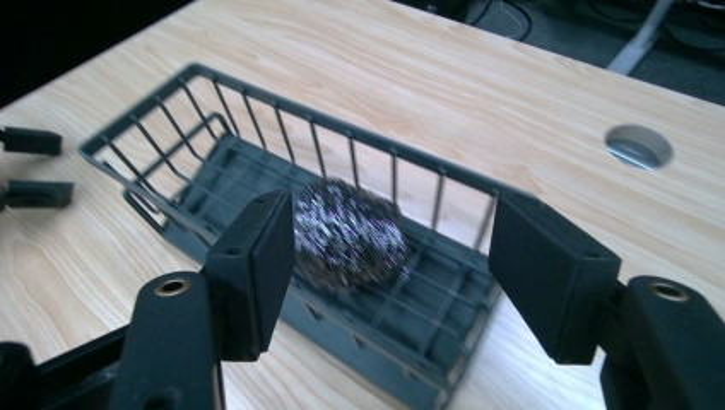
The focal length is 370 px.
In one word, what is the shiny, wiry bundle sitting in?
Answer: Basket
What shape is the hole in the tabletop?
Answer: The hole in the tabletop is round.
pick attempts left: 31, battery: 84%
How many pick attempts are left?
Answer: There are 31 pick attempts left.
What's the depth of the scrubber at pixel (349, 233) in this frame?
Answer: Around 171mm
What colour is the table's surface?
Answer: Light wood brown
